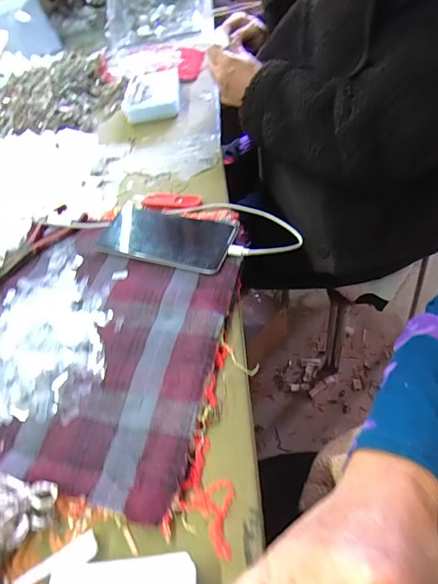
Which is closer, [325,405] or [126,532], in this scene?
[126,532]

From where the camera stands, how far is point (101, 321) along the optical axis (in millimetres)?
407

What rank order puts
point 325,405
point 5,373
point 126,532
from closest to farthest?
point 126,532, point 5,373, point 325,405

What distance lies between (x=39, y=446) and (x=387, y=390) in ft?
0.931

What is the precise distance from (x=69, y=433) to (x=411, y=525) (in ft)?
0.863

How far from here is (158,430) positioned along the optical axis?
0.325m

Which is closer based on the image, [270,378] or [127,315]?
[127,315]

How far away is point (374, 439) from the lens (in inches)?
9.89

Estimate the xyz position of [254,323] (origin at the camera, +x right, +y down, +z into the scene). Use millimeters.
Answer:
(103, 92, 1146)

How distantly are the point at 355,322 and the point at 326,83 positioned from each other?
824 mm

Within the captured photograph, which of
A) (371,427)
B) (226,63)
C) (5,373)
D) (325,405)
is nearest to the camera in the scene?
(371,427)

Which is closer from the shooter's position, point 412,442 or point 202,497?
point 412,442

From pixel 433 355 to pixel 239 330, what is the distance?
16.9cm

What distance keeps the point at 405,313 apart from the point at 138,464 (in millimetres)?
1102

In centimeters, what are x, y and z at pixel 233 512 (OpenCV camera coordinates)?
(1.1, 16.2, 29.0)

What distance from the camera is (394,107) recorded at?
465 millimetres

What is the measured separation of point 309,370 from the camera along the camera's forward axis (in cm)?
116.8

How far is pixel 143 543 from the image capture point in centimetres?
28.9

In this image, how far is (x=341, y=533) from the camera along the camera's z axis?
0.615 feet

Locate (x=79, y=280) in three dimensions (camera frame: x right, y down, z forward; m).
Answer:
(-0.159, -0.013, 0.450)

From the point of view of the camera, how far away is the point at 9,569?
29.1 centimetres

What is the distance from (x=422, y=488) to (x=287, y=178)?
0.541m

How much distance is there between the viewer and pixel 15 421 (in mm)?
352
